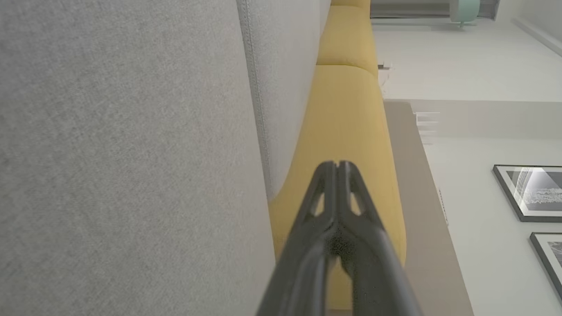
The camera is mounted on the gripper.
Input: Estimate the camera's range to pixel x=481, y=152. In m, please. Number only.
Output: 2.042
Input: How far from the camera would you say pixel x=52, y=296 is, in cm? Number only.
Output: 16.9
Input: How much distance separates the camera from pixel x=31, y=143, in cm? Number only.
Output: 15.3
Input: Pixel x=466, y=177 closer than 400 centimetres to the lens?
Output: Yes
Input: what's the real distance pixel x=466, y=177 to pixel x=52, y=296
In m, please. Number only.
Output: 2.092
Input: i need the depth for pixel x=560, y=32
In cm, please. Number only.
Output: 258.6
